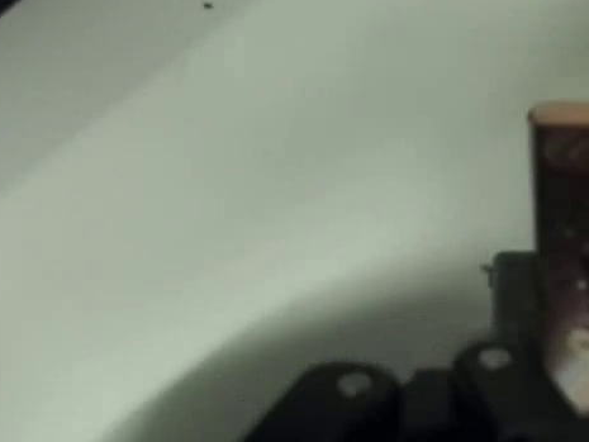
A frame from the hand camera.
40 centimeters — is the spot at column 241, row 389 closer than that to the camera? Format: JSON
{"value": true}
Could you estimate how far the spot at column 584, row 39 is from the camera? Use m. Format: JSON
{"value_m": 0.198}
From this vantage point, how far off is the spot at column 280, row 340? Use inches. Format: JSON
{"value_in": 9.4}
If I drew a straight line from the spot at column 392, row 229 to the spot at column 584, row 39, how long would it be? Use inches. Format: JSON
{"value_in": 2.5}
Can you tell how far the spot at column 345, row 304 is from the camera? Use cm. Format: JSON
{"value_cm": 23.2}
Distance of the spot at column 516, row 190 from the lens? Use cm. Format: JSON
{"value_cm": 21.3}
